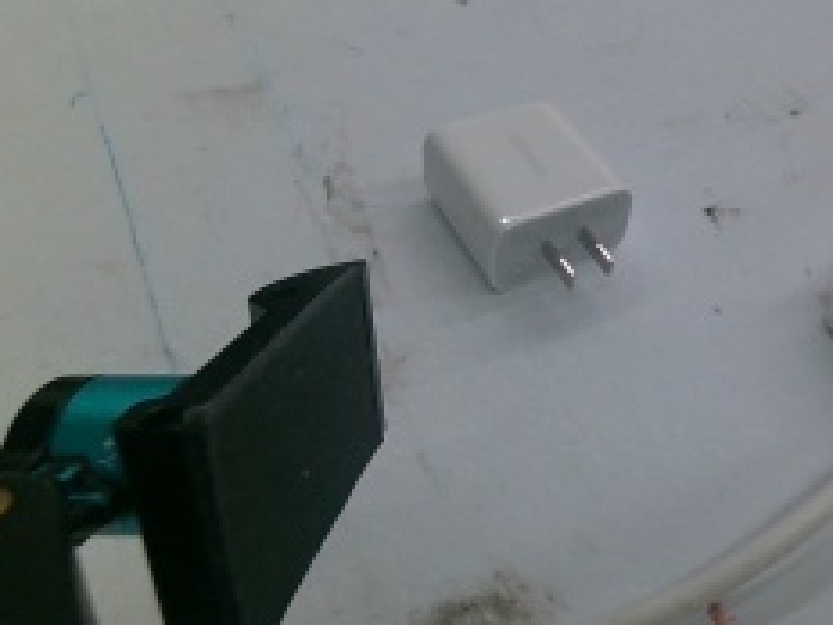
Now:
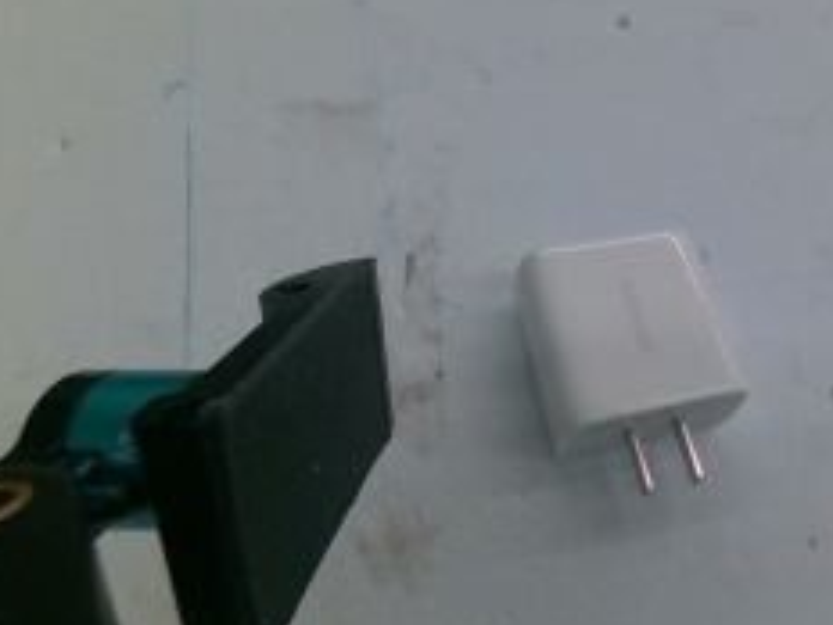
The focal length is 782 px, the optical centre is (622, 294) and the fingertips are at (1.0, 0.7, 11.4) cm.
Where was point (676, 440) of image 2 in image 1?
[586, 250]
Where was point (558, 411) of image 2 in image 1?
[483, 237]
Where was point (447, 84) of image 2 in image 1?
[324, 61]
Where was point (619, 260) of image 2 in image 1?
[503, 123]
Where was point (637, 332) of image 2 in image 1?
[531, 164]
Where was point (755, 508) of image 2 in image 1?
[664, 295]
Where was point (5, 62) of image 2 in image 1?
out of view
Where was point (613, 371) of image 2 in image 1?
[518, 192]
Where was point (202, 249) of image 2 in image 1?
[139, 204]
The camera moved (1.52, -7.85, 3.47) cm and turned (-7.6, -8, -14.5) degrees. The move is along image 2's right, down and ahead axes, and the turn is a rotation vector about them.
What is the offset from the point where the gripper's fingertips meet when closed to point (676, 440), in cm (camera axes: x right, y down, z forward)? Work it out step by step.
Match in image 1: (586, 250)
Lens distortion: small
Without the rotation = (586, 250) rotated by (7.6, 8, 14.5) degrees = (720, 151)
Shift in y = 151 - 440 = -289 px
Pixels from centre = 151 - 294 = -143 px
Depth = (focal length * move down - pixels from centre * move ahead) / shift = (782 * (-7.85) - (-143) * 3.47) / (-289) = (-6138.7 - (-496.21)) / (-289) = -5642.49 / (-289) = 19.5 cm
Right of the camera = (x - centre x) * depth / focal length = (676 - 622) * 19.5 / 782 = 1.3 cm
Down from the camera = (y - centre y) * depth / focal length = (440 - 294) * 19.5 / 782 = 3.6 cm
Offset = (right, down, depth) - fingertips = (1.3, 3.6, 19.5) - (1.0, 0.7, 11.4) = (0.3, 2.9, 8.1) cm
Would the fingertips close on that exact spot? no
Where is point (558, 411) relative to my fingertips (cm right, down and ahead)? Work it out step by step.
Match in image 1: (483, 237)
Lens distortion: small
Without the rotation = (483, 237) rotated by (7.6, 8, 14.5) degrees = (623, 114)
Shift in y = 114 - 411 = -297 px
Pixels from centre = 114 - 294 = -180 px
Depth = (focal length * move down - pixels from centre * move ahead) / shift = (782 * (-7.85) - (-180) * 3.47) / (-297) = (-6138.7 - (-624.6)) / (-297) = -5514.1 / (-297) = 18.6 cm
Right of the camera = (x - centre x) * depth / focal length = (558 - 622) * 18.6 / 782 = -1.5 cm
Down from the camera = (y - centre y) * depth / focal length = (411 - 294) * 18.6 / 782 = 2.8 cm
Offset = (right, down, depth) - fingertips = (-1.5, 2.8, 18.6) - (1.0, 0.7, 11.4) = (-2.5, 2.1, 7.2) cm
Would the fingertips close on that exact spot? no
